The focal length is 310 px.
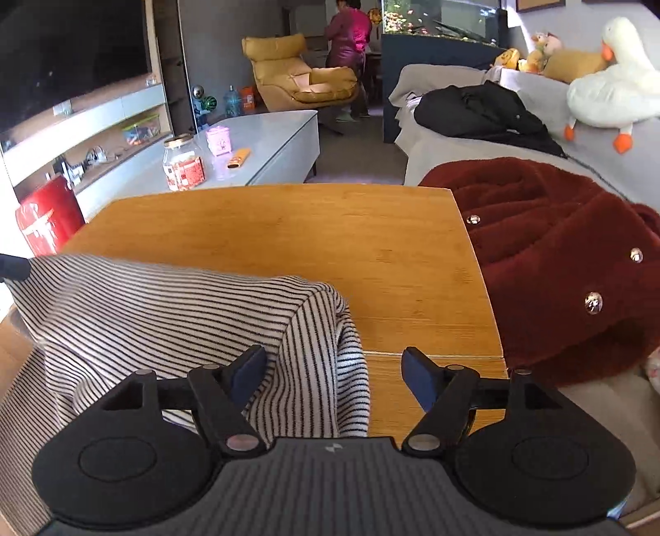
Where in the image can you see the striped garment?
[165,313]

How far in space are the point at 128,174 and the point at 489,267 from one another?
2.482m

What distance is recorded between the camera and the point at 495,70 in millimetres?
1385

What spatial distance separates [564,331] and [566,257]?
0.224ft

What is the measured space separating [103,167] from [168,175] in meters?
1.753

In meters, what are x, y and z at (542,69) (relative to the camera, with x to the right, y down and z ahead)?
(1.108, -1.118, 1.050)

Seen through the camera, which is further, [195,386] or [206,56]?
[206,56]

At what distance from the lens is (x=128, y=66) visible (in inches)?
62.37

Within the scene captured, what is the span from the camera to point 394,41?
1.592m

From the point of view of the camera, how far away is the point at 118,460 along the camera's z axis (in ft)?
0.142

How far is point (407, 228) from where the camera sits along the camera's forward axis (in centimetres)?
30.2

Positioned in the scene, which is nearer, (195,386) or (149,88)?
(195,386)

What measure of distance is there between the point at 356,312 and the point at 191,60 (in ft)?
11.441

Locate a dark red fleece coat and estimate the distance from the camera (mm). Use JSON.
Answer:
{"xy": [556, 256], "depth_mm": 224}

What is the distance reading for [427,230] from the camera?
298mm

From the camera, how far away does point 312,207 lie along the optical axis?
34.4 cm

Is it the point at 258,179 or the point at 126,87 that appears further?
the point at 126,87

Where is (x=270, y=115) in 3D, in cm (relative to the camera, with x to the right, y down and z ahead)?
(-32.3, -84.3, 139.0)

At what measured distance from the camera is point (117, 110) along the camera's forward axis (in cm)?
163.8
